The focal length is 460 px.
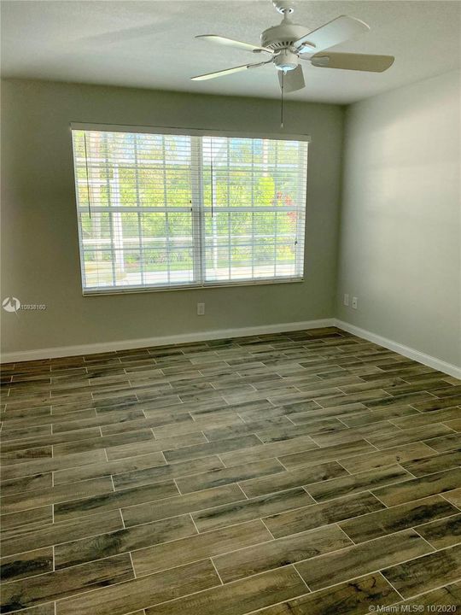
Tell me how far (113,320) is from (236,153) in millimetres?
2029

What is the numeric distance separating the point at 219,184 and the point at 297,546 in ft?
11.3

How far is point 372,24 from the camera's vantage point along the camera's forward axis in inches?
101

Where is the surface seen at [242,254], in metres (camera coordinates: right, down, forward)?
(0.13, -0.55, 4.79)

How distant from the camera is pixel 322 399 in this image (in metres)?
3.38

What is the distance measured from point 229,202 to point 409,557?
3522 mm

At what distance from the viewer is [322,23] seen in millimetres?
2541

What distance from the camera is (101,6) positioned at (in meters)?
2.31

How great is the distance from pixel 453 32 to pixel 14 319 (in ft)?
12.9

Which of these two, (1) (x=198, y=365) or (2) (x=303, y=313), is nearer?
(1) (x=198, y=365)

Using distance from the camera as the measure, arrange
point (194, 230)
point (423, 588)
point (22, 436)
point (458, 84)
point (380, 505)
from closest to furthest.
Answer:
point (423, 588), point (380, 505), point (22, 436), point (458, 84), point (194, 230)

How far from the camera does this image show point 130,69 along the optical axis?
3.46m

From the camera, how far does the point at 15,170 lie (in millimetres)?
3906

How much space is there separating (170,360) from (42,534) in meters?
2.27

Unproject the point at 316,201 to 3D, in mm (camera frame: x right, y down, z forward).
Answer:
(926, -1147, 4984)

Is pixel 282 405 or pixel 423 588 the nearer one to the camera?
pixel 423 588

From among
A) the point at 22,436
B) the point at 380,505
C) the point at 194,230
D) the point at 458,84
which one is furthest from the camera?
the point at 194,230

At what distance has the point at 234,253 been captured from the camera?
476 centimetres

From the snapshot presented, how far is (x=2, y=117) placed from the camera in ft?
12.4

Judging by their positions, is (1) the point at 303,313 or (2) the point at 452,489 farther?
(1) the point at 303,313

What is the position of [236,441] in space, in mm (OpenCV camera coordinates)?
(39, 810, 2801)

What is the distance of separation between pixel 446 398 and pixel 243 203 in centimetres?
260

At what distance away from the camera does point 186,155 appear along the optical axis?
14.4ft
